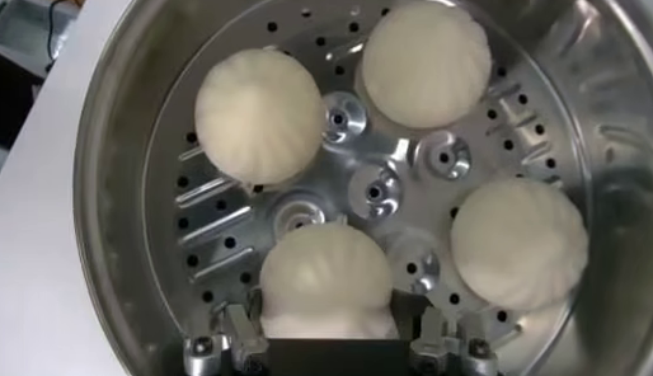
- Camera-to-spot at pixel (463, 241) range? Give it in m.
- 0.248m
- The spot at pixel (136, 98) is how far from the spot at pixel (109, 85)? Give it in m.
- 0.026m
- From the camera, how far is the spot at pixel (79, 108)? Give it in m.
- 0.404m
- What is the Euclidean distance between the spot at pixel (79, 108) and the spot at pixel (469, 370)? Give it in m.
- 0.415m
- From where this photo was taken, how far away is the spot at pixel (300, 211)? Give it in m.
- 0.257m
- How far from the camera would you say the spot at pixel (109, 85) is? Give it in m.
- 0.187m
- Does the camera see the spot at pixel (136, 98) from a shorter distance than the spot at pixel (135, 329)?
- No
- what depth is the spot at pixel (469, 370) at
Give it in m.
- 0.146m
